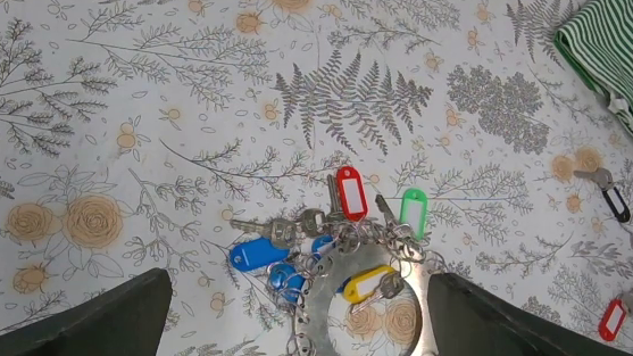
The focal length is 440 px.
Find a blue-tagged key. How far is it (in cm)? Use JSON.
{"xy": [253, 255], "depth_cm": 34.3}
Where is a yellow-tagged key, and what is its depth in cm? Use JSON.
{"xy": [365, 283], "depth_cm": 36.7}
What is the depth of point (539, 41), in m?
0.484
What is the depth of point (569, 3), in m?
0.509
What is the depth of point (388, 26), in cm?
42.2
